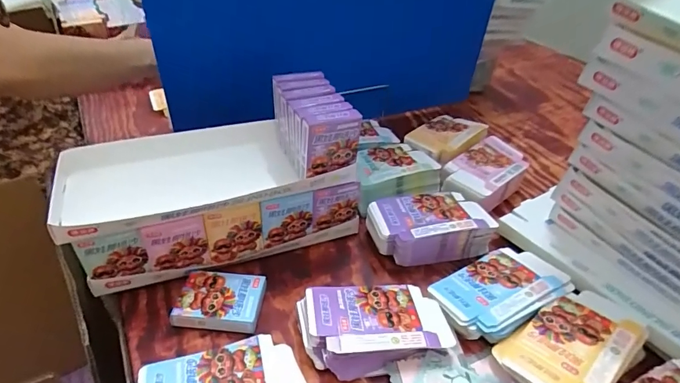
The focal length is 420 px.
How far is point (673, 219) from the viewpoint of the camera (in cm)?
42.0

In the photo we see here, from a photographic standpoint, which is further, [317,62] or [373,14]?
[317,62]

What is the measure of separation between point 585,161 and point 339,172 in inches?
11.37

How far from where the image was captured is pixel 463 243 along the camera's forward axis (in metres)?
0.55

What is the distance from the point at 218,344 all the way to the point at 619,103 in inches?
19.22

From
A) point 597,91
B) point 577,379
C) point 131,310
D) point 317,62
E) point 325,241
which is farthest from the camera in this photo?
point 317,62

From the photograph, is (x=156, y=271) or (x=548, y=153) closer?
(x=156, y=271)

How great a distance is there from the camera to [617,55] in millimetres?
406

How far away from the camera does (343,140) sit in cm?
48.6

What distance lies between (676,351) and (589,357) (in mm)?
99

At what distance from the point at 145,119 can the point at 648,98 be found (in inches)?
31.52

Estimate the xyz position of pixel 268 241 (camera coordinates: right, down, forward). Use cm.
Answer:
(-9.1, 6.3, 53.6)

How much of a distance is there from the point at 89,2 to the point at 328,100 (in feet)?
3.31

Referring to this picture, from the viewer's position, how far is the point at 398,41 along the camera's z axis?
0.64 meters

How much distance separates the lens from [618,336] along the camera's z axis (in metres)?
0.43

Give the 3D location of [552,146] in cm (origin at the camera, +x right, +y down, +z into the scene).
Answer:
(40.2, -8.5, 79.9)

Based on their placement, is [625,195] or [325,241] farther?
[325,241]

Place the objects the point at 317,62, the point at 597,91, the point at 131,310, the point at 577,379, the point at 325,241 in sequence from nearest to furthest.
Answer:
the point at 577,379, the point at 597,91, the point at 131,310, the point at 325,241, the point at 317,62

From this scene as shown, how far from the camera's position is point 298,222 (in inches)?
21.17

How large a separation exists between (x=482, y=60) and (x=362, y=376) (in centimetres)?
74.9

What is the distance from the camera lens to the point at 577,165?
1.647 ft

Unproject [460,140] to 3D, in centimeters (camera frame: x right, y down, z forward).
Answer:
(20.1, -8.6, 70.4)

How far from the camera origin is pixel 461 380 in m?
0.43
